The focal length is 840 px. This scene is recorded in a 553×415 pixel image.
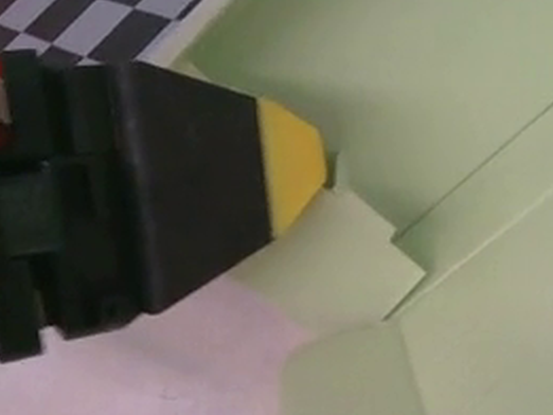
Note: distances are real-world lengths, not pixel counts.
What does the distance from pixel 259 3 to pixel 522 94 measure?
9.0cm

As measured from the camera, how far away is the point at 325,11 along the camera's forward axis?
24.7 cm

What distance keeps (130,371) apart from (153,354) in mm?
13

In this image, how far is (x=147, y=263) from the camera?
19.7 centimetres

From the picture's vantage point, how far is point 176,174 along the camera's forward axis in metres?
0.20

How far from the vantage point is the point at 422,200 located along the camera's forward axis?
0.28m

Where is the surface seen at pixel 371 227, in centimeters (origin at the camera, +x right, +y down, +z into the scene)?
(2.9, 0.7, 25.6)

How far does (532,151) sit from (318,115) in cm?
7.1

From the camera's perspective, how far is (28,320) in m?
0.18

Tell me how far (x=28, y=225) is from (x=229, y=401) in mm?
166

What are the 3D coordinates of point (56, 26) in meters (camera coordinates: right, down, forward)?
(-0.130, -0.106, 0.513)

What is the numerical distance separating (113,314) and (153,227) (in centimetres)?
2.4

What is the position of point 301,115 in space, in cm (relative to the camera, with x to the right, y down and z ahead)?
(0.8, -2.8, 25.9)

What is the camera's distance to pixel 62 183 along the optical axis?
0.19 metres

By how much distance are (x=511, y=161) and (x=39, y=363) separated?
0.789 ft

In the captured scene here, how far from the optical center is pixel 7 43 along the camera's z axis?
527 millimetres

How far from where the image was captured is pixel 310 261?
0.856ft

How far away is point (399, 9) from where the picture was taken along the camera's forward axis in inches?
9.83
